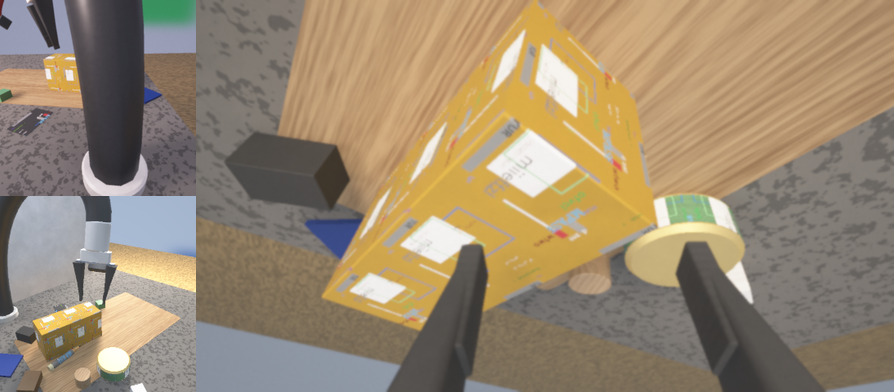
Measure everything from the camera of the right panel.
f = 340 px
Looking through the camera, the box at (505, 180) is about 0.119 m away.
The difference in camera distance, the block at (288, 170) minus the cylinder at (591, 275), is -0.075 m.
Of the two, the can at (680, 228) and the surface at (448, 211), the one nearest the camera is the surface at (448, 211).
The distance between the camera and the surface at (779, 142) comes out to 0.214 m.
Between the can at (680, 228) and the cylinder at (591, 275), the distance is 0.094 m.
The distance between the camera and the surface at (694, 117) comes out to 0.204 m.
